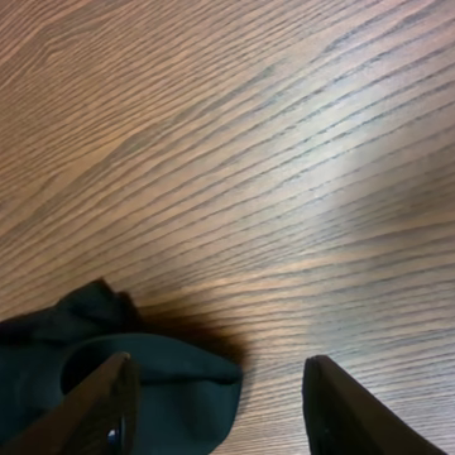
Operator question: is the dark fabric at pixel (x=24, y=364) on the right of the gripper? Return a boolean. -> false
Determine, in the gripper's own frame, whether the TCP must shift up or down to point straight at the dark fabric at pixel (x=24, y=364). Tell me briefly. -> It's down in the gripper's frame.
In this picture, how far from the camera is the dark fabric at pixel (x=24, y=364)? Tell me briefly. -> Maybe 35.5cm.
